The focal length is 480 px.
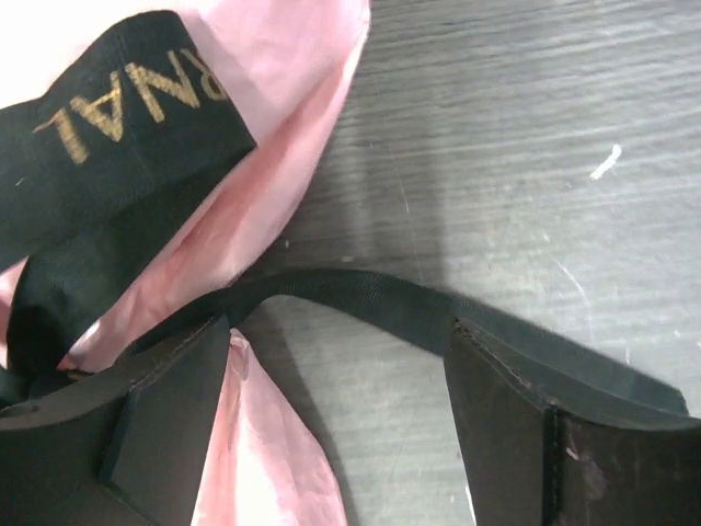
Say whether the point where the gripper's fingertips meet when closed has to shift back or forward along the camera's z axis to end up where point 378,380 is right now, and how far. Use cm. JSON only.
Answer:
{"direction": "forward", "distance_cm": 2.6}

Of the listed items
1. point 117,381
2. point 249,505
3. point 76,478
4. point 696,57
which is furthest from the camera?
point 249,505

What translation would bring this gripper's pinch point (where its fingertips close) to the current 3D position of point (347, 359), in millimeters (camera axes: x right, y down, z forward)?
(5, 16, 25)

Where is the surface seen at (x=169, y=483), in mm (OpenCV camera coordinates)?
(-39, 47, 99)

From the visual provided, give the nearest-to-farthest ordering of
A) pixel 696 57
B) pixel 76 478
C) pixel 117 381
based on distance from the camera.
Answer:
pixel 76 478, pixel 117 381, pixel 696 57

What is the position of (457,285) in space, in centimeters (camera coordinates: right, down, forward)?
(3.7, 0.8, 16.4)

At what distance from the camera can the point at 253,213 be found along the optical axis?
0.493 feet

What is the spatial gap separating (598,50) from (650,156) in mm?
37

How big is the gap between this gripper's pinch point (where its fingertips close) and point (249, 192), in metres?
0.050

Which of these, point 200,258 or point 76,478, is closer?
point 76,478

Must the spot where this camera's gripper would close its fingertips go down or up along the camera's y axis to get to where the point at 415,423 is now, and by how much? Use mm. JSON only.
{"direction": "down", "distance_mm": 41}

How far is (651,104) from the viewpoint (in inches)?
5.77

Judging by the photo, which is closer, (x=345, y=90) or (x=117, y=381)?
(x=117, y=381)

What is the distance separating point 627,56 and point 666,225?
55mm

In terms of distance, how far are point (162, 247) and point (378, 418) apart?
0.100m

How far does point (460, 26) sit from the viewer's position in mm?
144

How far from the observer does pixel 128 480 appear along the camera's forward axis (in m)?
0.080

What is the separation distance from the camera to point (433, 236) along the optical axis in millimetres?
161

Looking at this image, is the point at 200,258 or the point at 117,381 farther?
the point at 200,258

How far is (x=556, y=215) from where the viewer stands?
15.7cm

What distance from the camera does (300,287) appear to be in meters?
0.167

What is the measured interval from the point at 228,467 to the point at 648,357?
15.2 cm

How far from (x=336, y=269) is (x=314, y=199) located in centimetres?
2.5

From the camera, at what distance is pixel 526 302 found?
16.5cm

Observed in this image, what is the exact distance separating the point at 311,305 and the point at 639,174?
0.380 feet

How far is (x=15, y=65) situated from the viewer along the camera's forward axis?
0.153 meters

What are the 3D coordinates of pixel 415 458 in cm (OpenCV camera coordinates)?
(2.5, 7.6, 18.2)
